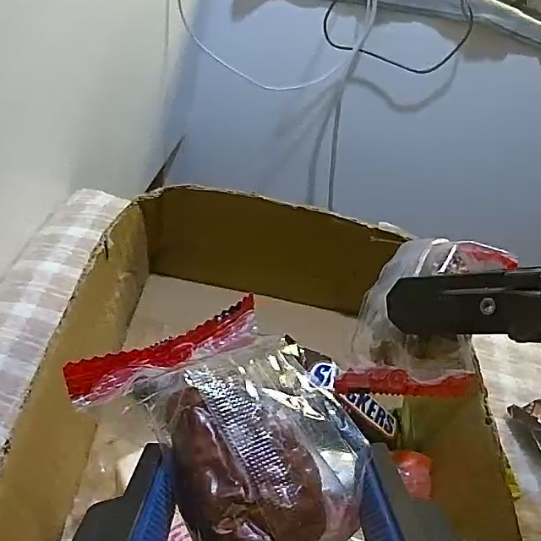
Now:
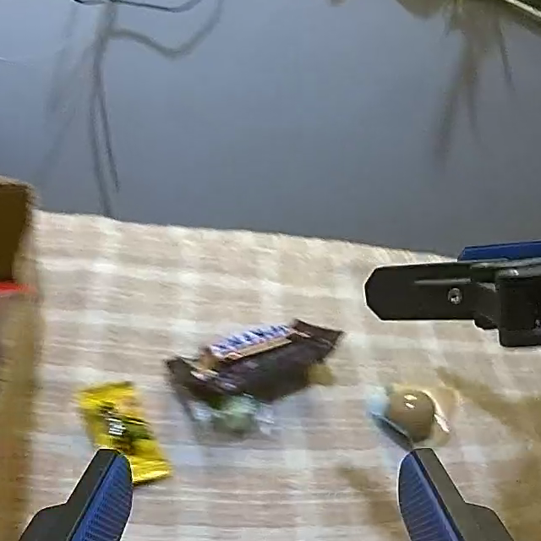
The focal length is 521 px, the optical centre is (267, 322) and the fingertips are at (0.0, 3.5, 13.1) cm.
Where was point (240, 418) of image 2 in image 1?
out of view
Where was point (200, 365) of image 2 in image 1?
[535, 414]
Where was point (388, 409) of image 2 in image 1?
out of view
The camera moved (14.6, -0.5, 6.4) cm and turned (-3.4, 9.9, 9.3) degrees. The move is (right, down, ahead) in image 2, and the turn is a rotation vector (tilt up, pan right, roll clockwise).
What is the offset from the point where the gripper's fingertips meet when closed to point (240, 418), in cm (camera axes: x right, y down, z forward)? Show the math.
Match in image 1: out of view, so can't triangulate
Depth by eye ≈ 22.8 cm
Right of the camera = (x − centre x) × depth / focal length = (240 − 267) × 22.8 / 521 = -1.2 cm
Down from the camera = (y − centre y) × depth / focal length = (418 − 322) × 22.8 / 521 = 4.2 cm
Offset = (right, down, depth) − fingertips = (-1.2, 4.2, 22.8) − (0.0, 3.5, 13.1) = (-1.2, 0.7, 9.7) cm
If I closed now, would that point be between the fingertips? no
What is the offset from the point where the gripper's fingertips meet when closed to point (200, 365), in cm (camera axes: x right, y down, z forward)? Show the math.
Match in image 1: (535, 414)
Lens distortion: too large to triangulate
Depth by eye ≈ 23.9 cm
Right of the camera = (x − centre x) × depth / focal length = (200 − 267) × 23.9 / 521 = -3.1 cm
Down from the camera = (y − centre y) × depth / focal length = (365 − 322) × 23.9 / 521 = 2.0 cm
Offset = (right, down, depth) − fingertips = (-3.1, 2.0, 23.9) − (0.0, 3.5, 13.1) = (-3.1, -1.5, 10.8) cm
If I closed now, would that point be between the fingertips? no
